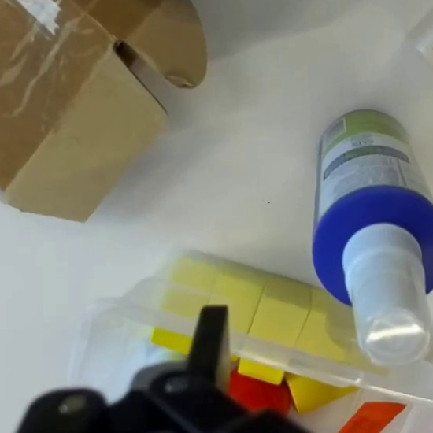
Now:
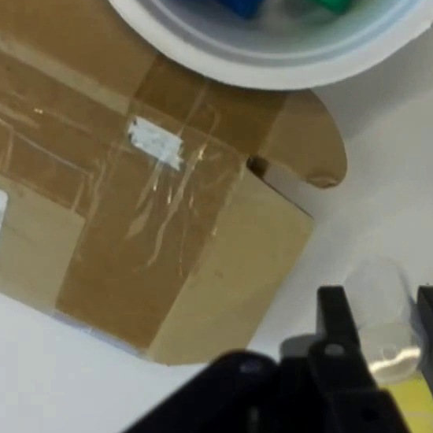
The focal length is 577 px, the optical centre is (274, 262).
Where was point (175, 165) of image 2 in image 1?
[51, 29]
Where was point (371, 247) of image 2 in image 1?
[229, 159]
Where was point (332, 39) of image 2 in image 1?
out of view
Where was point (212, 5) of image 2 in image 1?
out of view
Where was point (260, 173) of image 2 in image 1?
[129, 60]
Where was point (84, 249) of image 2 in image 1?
out of view
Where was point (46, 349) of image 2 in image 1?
out of view
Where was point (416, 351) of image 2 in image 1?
moved
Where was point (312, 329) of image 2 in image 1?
[166, 219]
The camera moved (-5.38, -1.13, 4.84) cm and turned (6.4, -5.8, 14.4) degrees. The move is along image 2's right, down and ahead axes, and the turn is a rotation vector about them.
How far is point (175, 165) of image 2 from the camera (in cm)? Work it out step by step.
In image 1: (51, 29)
Lens distortion: small
Without the rotation = (51, 29) rotated by (-6.4, 5.8, -14.4) degrees = (82, 158)
Parallax in x = 82 - 175 = -93 px
Pixels from centre = 82 - 274 = -192 px
Depth = (focal length × move right - pixels from centre × move ahead) / parallax = (577 × (-5.38) - (-192) × 4.84) / (-93) = (-3104.26 - (-929.28)) / (-93) = -2174.98 / (-93) = 23.4 cm
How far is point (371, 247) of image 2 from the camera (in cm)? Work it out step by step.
In image 1: (229, 159)
Lens distortion: small
Without the rotation = (229, 159) rotated by (-6.4, 5.8, -14.4) degrees = (271, 231)
Parallax in x = 271 - 371 = -100 px
Pixels from centre = 271 - 274 = -3 px
Depth = (focal length × move right - pixels from centre × move ahead) / parallax = (577 × (-5.38) - (-3) × 4.84) / (-100) = (-3104.26 - (-14.52)) / (-100) = -3089.74 / (-100) = 30.9 cm
